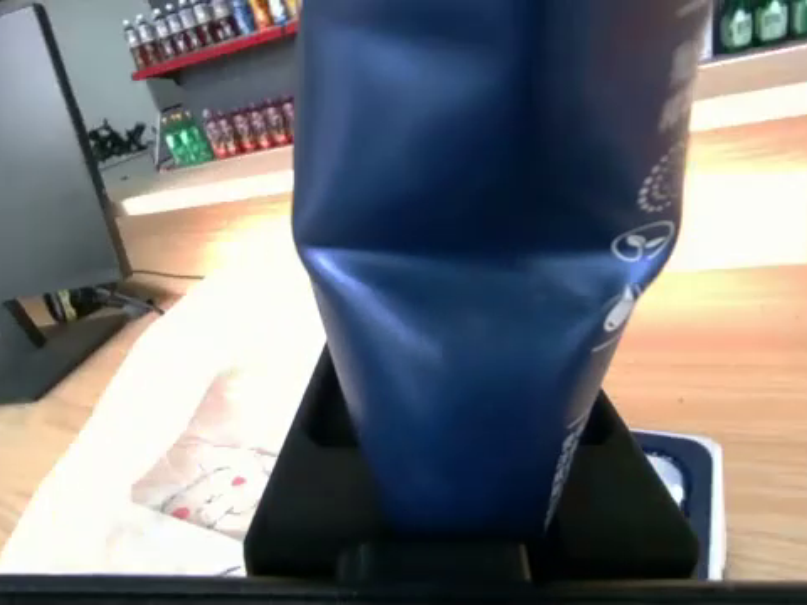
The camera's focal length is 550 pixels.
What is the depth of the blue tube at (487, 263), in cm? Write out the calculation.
Physical span: about 3.5 cm
Edges: (302, 259), (661, 268)
Apparent span = sqrt((661 - 302)^2 + (268 - 259)^2) = 359 px
Depth = focal length * physical span / apparent span = 550 * 3.5 / 359 = 5.4 cm
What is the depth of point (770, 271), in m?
0.48
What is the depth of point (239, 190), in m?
0.55
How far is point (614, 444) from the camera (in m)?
0.08
